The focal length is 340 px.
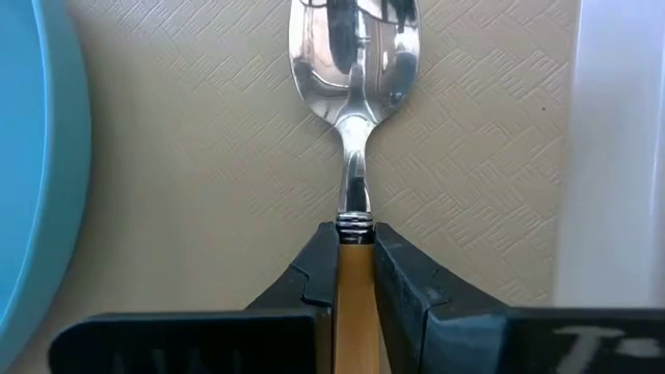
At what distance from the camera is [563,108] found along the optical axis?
9.8 cm

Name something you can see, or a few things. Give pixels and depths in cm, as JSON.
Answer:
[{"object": "textured cream tray", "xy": [209, 156], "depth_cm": 12.9}, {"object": "spoon", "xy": [353, 156], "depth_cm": 10.1}]

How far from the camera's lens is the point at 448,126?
0.11 meters

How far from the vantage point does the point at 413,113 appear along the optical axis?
11.0cm

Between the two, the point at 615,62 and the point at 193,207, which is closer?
the point at 615,62

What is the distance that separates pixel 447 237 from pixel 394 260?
0.04 metres

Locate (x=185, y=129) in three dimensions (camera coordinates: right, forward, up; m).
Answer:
(-0.056, 0.132, 0.023)

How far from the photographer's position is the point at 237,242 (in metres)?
0.12

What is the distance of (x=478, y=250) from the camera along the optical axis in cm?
10.5

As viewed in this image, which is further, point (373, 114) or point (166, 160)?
point (166, 160)

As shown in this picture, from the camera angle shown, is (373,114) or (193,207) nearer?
(373,114)

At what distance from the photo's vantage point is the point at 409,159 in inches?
4.37

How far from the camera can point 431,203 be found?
0.11 m

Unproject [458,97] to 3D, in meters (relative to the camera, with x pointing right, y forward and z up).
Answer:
(0.041, 0.108, 0.029)

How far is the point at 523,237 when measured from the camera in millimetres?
102

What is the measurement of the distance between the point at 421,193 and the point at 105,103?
0.13 meters

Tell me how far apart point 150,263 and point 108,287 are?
0.88 inches

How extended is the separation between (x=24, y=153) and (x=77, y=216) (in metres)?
0.05
